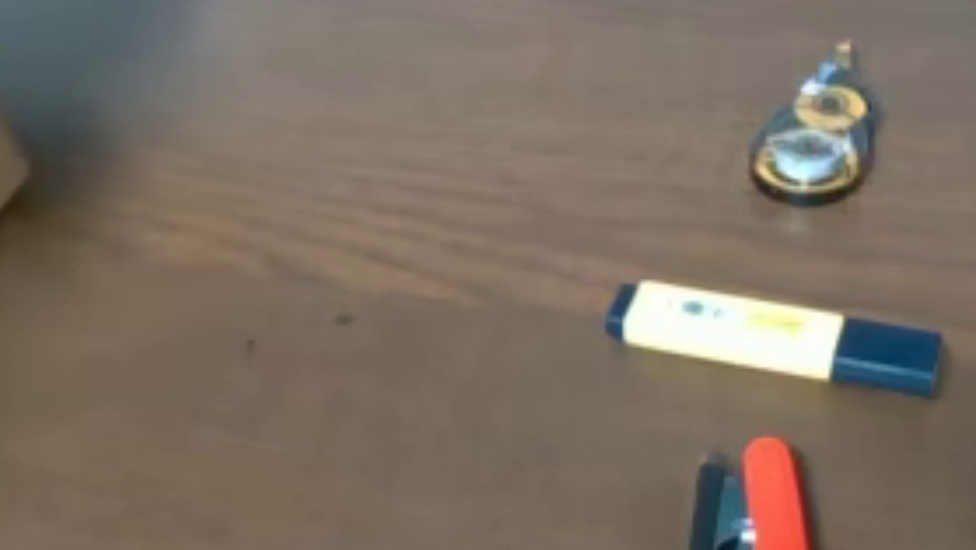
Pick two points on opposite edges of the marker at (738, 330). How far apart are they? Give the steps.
Actual size ≈ 11.4 cm
Edge pixels: (612, 308), (939, 366)
Size in the image = √((939 - 612)² + (366 - 308)²) = 332 px
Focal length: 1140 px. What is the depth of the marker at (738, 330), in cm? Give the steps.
Depth = focal length · actual size / size in the image = 1140 · 11.4 / 332 = 39.1 cm
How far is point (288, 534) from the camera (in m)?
0.393
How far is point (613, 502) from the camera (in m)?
0.380
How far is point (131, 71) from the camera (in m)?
0.593
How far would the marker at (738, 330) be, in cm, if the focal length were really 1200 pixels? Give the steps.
Depth = focal length · actual size / size in the image = 1200 · 11.4 / 332 = 41.2 cm
